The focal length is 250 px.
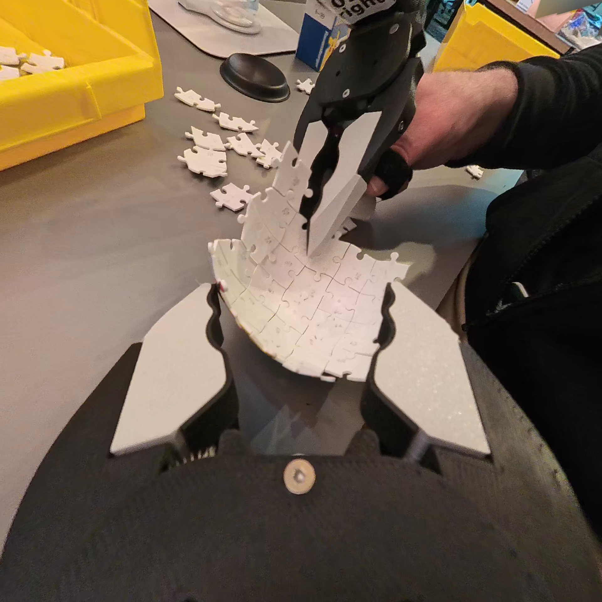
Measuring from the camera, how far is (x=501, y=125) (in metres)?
0.221

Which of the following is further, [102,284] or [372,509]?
[102,284]

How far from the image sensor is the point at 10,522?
0.355 ft

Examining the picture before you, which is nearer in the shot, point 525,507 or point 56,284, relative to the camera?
point 525,507

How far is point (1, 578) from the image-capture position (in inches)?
1.60

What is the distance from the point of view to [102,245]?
0.567 ft

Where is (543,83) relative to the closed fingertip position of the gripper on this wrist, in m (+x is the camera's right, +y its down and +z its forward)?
(0.202, -0.171, 0.068)

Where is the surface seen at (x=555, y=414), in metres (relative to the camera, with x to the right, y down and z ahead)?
(0.189, 0.084, 0.187)

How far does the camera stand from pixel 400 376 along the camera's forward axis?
74 mm

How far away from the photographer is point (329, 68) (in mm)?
190

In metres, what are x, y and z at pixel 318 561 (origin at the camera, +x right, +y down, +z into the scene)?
(0.003, 0.040, 0.039)

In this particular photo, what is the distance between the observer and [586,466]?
0.173 metres

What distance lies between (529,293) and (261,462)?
26.0 centimetres

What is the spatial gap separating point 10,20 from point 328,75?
30.4cm

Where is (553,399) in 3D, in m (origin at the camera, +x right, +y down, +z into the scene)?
(0.188, 0.073, 0.188)

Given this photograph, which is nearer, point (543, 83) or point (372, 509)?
point (372, 509)

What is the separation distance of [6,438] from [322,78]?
291 mm

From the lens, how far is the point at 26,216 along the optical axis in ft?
0.545

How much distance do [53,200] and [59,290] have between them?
0.240ft

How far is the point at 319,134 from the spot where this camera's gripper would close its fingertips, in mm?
125

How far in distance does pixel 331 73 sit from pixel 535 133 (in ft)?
0.646

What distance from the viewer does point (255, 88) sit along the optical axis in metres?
0.308

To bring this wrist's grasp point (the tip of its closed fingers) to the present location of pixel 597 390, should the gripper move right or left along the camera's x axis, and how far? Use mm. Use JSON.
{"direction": "right", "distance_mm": 194}

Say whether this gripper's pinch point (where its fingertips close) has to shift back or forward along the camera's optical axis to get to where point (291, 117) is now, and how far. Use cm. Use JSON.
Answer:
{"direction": "forward", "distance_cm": 17.5}

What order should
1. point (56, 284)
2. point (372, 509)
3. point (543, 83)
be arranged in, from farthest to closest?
point (543, 83) → point (56, 284) → point (372, 509)

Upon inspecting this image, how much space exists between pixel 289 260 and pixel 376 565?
0.529 feet

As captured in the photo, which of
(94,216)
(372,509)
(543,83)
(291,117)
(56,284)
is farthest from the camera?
(291,117)
